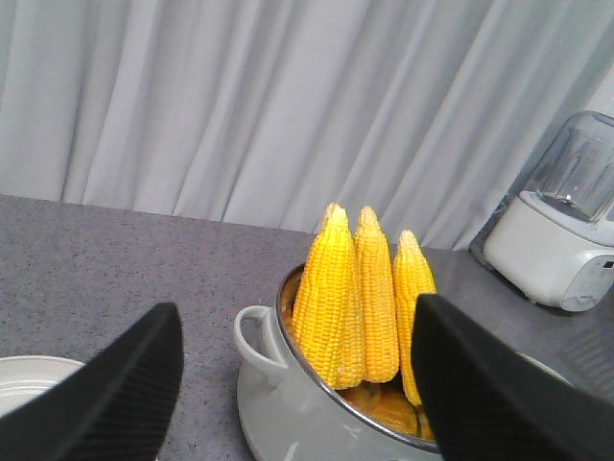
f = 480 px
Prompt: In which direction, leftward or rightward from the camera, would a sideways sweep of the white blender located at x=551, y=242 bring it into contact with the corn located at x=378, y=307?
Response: Leftward

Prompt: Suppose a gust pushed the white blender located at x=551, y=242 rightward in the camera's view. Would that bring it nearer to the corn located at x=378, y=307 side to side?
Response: No

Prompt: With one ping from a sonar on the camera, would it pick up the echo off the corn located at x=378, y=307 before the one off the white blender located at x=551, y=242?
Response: Yes

